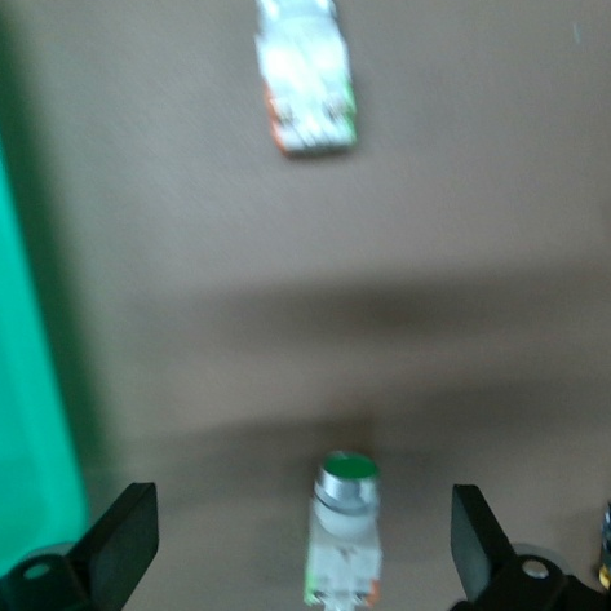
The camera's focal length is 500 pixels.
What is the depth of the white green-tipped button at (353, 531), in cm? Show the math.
Real size ≈ 3.1 cm
Opposite edges: (309, 531), (379, 531)
Size in the image = 379 − 309 = 70 px
Distance = focal length × real size ÷ size in the image = 500 × 3.1 ÷ 70 = 22.1 cm
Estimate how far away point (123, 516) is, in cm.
12.8
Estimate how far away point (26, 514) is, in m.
0.229
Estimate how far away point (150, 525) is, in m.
0.145
